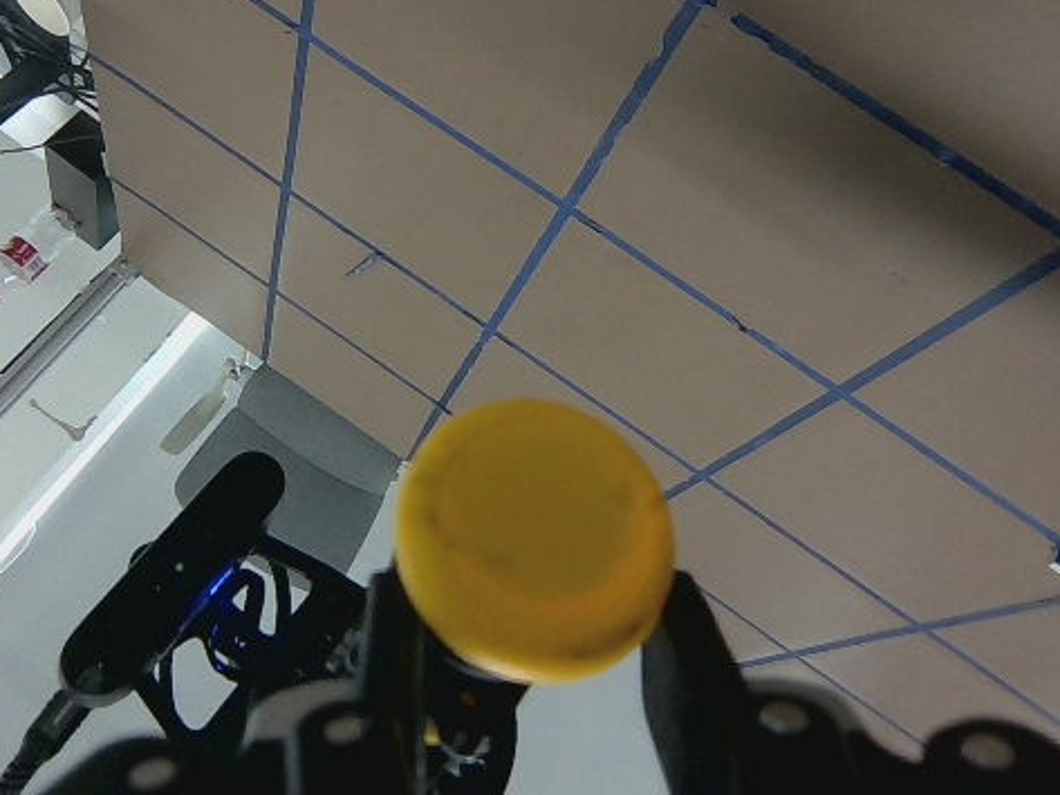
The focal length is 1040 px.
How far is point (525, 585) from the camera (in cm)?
13.7
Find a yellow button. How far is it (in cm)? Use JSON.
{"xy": [534, 525], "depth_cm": 14.2}
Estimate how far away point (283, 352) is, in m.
1.31
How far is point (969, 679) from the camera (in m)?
0.97
